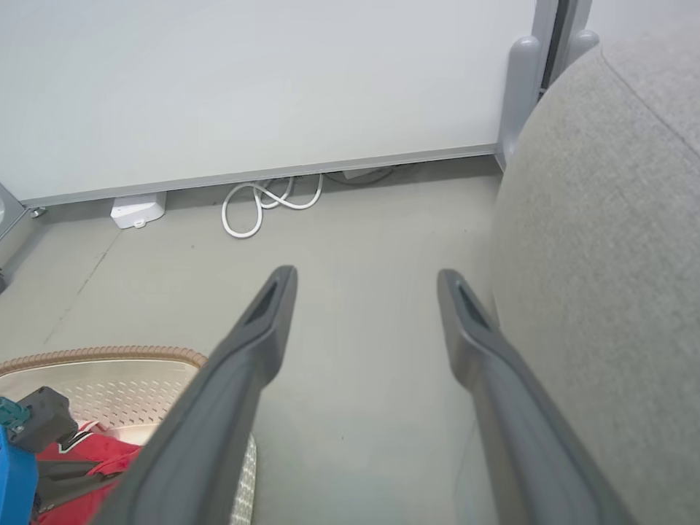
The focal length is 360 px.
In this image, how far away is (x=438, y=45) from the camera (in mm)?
472

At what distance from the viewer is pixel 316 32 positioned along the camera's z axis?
0.47m

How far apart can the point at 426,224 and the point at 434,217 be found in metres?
0.02

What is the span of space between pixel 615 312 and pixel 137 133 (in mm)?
679

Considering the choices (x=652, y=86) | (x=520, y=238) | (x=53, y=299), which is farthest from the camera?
(x=53, y=299)

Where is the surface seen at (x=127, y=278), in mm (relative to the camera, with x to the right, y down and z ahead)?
(-381, 27, 623)

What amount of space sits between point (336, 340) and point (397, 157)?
0.33 m

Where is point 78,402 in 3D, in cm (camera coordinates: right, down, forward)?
(-29.2, 15.0, 38.7)

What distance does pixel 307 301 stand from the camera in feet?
1.74

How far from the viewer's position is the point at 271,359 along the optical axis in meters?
0.09

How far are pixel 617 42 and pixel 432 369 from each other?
361 mm

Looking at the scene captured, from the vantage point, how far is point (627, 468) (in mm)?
135

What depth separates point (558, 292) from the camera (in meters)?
0.20

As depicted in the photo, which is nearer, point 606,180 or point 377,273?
point 606,180

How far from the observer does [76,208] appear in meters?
0.79

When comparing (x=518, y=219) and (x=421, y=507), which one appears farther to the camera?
(x=421, y=507)

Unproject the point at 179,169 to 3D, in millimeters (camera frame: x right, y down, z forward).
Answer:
(-301, -164, 638)

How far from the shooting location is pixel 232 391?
2.75 inches

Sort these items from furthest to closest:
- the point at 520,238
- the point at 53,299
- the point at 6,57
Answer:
the point at 53,299
the point at 6,57
the point at 520,238

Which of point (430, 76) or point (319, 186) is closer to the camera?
point (430, 76)

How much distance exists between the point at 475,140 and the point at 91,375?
1.983 ft

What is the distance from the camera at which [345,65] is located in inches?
19.61

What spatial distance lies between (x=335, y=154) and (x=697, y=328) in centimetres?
55.6
